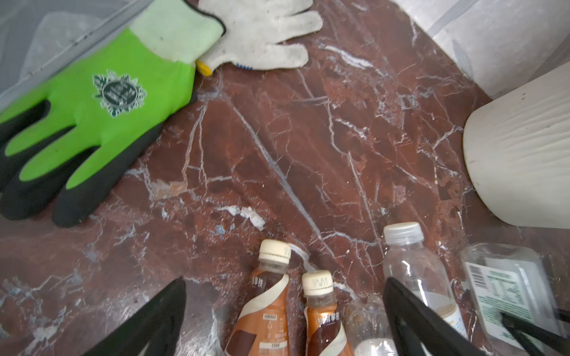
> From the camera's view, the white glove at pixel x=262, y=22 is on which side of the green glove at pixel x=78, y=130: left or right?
right
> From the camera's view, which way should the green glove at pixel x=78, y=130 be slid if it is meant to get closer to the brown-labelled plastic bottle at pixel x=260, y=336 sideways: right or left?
right
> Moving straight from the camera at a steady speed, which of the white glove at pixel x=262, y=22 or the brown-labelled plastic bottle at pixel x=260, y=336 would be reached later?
the white glove
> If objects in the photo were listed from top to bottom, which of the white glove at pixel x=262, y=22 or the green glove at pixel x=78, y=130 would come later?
the green glove
